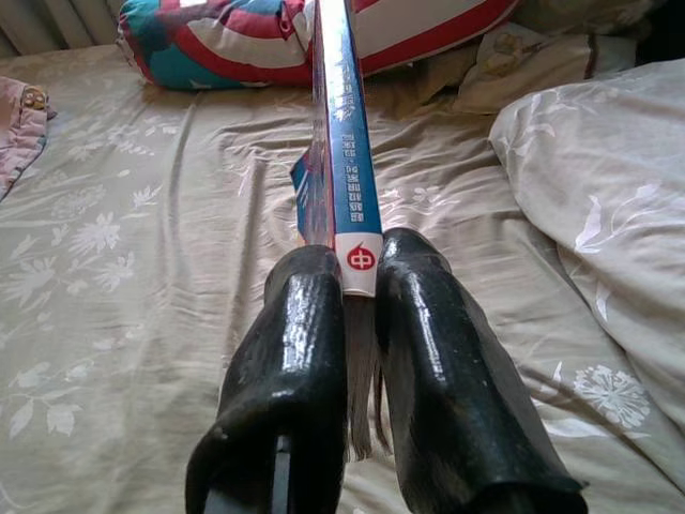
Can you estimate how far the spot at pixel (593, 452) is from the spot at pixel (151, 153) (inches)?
30.8 in

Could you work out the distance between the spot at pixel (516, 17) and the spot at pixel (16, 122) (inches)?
38.2 in

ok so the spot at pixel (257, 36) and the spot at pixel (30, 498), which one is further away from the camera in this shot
the spot at pixel (257, 36)

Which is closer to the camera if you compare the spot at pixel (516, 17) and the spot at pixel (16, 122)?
the spot at pixel (516, 17)

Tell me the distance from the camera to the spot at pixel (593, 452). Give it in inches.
13.1 in

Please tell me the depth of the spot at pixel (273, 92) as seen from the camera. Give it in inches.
34.3 in

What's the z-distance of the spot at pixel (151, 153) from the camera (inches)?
30.6 in

